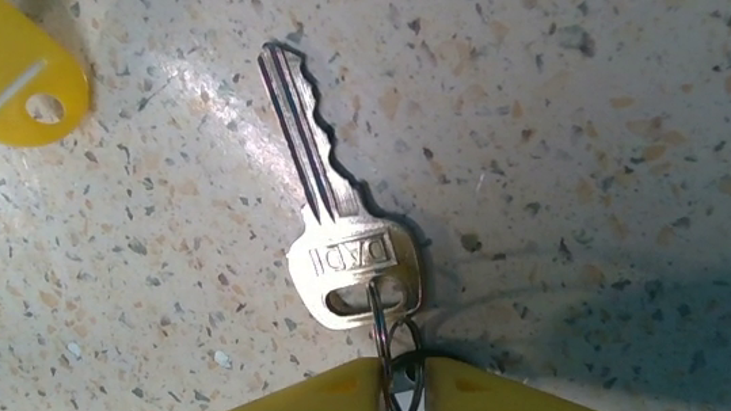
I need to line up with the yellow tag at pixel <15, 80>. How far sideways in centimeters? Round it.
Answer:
left: 7
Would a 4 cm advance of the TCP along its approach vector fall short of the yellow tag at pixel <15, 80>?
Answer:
No
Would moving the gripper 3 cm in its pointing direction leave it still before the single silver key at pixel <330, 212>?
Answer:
No
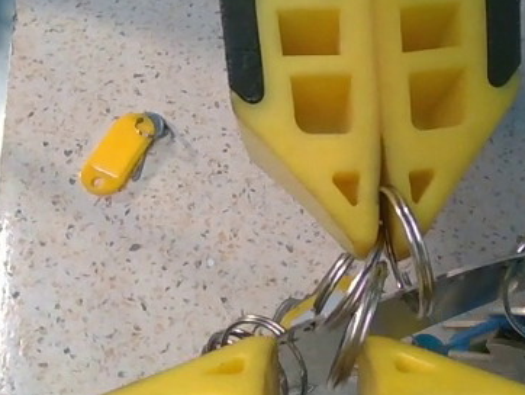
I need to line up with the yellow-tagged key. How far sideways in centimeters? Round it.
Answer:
left: 10
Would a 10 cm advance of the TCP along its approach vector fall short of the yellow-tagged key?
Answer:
Yes
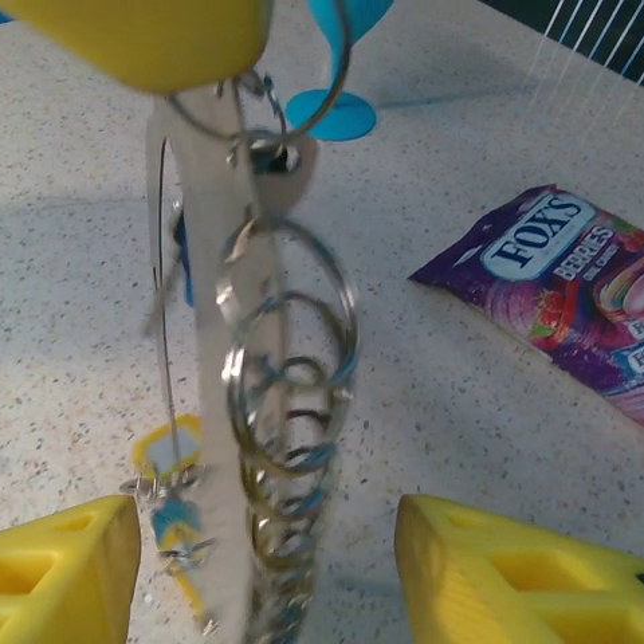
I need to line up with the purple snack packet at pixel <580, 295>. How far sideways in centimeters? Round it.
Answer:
right: 17
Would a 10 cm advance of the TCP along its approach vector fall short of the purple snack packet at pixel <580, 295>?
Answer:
Yes
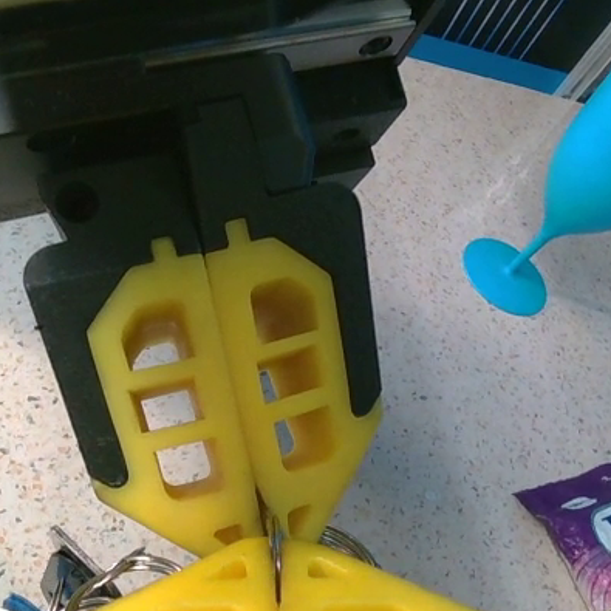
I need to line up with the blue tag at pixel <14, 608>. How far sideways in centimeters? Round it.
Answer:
left: 11
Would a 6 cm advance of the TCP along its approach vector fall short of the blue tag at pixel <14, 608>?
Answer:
Yes
